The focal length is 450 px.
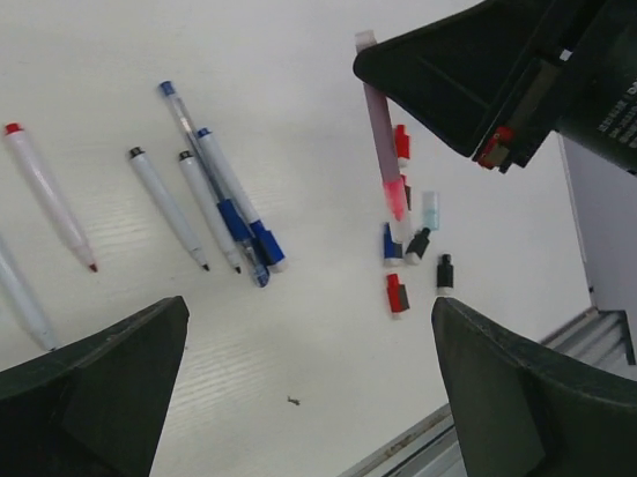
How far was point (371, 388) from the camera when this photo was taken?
1.226 feet

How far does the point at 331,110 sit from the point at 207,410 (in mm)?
253

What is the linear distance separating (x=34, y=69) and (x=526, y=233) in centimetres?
52.3

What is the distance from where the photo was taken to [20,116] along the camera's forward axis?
24.6 centimetres

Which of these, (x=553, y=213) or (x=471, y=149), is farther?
(x=553, y=213)

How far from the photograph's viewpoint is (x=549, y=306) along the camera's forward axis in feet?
1.885

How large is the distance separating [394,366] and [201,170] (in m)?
0.232

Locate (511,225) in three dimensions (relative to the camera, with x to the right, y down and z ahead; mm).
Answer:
(232, -15, 539)

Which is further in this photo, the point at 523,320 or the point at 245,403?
the point at 523,320

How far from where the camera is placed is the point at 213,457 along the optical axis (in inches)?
11.22

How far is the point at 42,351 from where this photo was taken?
23.8cm

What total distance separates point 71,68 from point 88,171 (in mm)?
60

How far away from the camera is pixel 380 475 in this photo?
1.207ft

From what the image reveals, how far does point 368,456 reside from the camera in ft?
1.187

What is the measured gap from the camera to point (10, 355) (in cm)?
22.9

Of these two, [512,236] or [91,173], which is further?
[512,236]

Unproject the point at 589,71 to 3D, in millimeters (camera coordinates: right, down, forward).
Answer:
(97, -60, 161)

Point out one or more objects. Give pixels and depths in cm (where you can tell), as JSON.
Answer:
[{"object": "white blue-ended pen", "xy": [0, 273], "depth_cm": 23.0}, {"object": "red cap", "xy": [395, 297], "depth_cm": 39.2}, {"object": "white-barrelled red-ended pen", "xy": [47, 193], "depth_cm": 24.8}, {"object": "blue cap", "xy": [392, 246], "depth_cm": 39.6}, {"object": "pale clear cap", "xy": [430, 209]}, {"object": "black cap", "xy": [445, 273], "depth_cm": 43.7}]
